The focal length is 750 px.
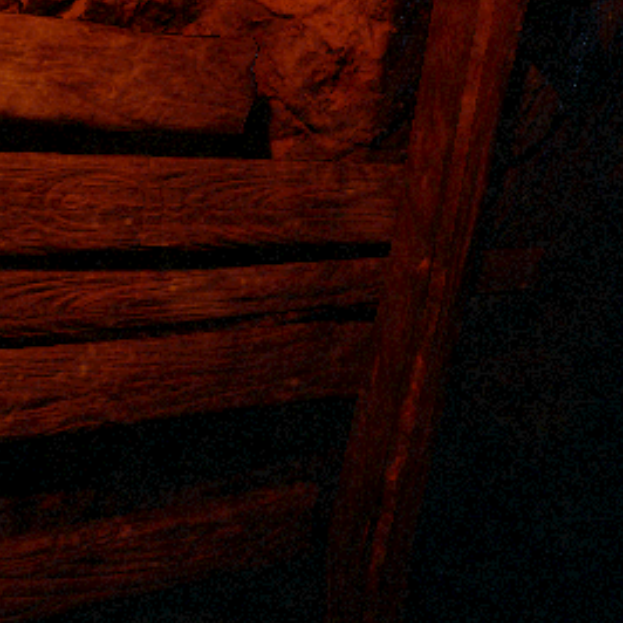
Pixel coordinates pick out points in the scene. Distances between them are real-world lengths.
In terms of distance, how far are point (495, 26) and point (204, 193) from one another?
82 centimetres

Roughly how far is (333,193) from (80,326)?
0.77 metres

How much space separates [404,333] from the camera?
2.13m

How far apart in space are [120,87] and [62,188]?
0.89 ft

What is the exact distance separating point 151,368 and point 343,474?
2.38 ft

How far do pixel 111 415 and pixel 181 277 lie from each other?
1.32ft

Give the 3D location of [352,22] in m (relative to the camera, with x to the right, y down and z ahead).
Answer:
(0.12, -0.84, 2.10)

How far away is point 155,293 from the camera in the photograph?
192 cm

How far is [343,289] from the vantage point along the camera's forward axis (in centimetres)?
225

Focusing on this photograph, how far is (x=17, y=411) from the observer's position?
1.83 meters

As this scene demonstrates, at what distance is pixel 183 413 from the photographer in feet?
6.91

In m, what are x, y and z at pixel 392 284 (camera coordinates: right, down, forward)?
(0.21, -0.09, 2.15)

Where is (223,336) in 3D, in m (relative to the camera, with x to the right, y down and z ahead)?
(-0.25, 0.06, 2.08)

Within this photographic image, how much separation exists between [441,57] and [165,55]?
2.36 ft

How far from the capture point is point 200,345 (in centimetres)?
205

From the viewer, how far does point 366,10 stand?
6.86 ft

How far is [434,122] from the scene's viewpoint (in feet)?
6.40

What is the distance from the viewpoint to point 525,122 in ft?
9.06
